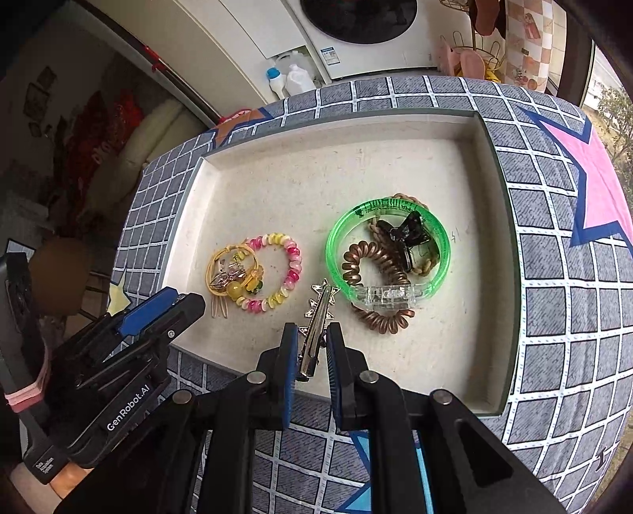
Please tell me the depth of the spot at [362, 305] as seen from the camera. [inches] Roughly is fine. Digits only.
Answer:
5
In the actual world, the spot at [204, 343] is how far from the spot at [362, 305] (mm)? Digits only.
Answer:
157
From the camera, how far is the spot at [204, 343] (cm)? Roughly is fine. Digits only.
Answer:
21
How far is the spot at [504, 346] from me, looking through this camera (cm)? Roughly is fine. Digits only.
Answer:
10
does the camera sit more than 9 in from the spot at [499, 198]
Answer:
No.
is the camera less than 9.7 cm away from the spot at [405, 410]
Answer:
Yes.
